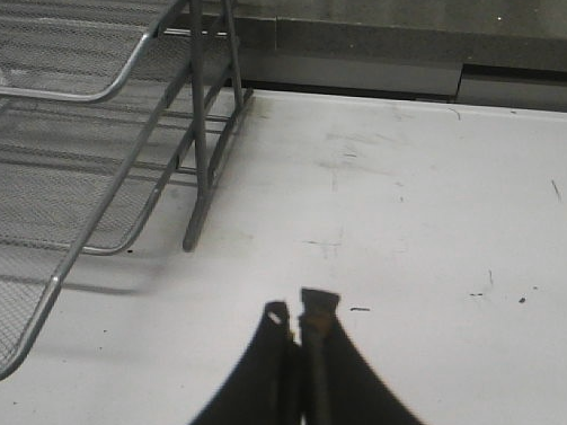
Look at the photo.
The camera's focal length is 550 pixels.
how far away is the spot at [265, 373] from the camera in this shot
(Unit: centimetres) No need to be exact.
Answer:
Approximately 8 cm.
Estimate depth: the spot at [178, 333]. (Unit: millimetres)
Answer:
It's about 415 mm away.
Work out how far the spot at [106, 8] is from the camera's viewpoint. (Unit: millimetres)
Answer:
Somewhere near 461 mm.
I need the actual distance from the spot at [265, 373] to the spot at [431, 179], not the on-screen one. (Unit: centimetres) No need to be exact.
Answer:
I'd say 51 cm.
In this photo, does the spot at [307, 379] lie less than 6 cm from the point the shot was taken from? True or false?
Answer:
False.
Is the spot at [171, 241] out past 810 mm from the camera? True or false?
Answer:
False.
